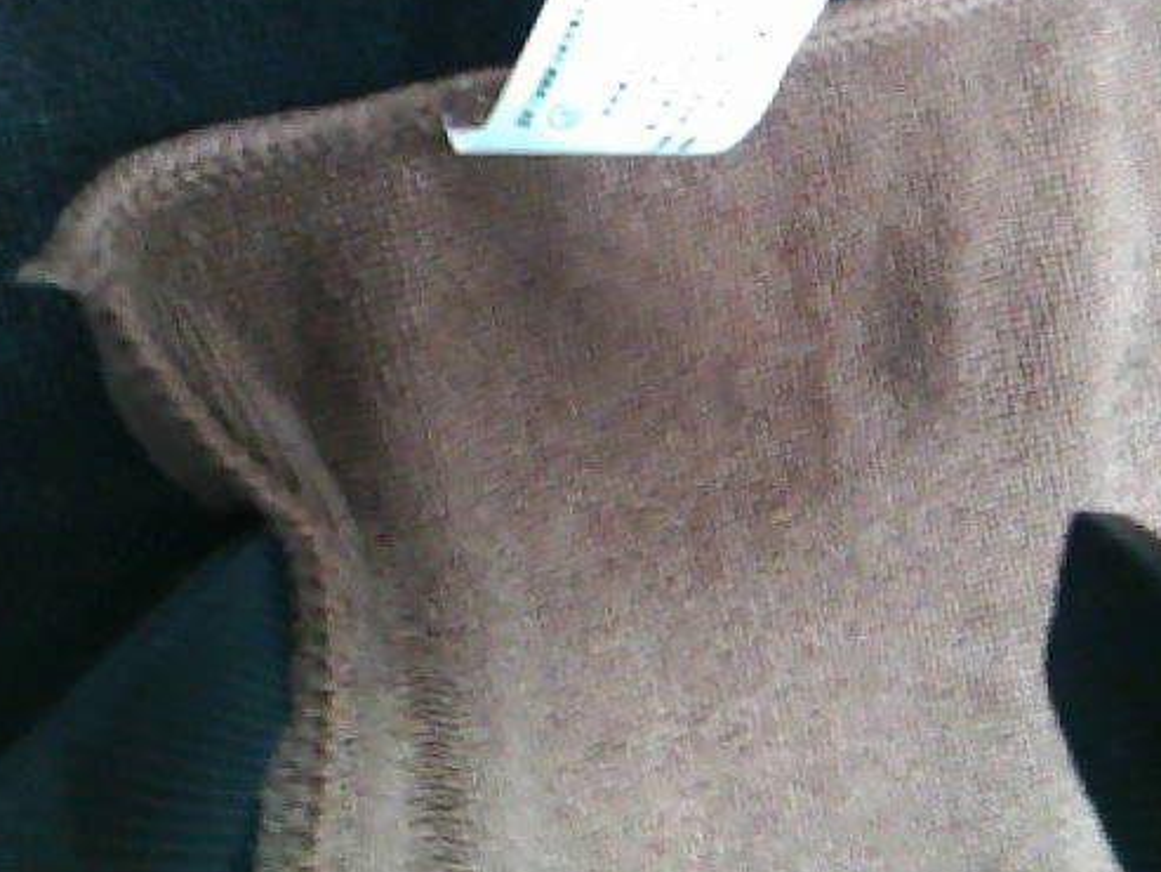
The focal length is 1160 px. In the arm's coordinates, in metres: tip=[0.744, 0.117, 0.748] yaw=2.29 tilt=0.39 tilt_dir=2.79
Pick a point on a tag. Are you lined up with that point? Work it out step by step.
Tag: pixel (634, 67)
Going straight down, the gripper lands at: (614, 531)
Offset right in the image ≈ -0.001 m
Offset up in the image ≈ 0.054 m
Image right, in the arm's axes = (cos(yaw), sin(yaw)) = (cos(2.29), sin(2.29)) = (-0.659, 0.752)
Image up, in the arm's axes = (-sin(yaw), cos(yaw)) = (-0.752, -0.659)
Move = offset right × image right + offset up × image up = -0.001 × (-0.659, 0.752) + 0.054 × (-0.752, -0.659) = (-0.040, -0.036) m
Goal = tip + move = (0.744, 0.117) + (-0.040, -0.036) = (0.704, 0.081) m
Length of the move = √((-0.040)² + (-0.036)²) = 0.054 m
Lined up (within 0.02 m)? 0.054 ≥ 0.02, so no
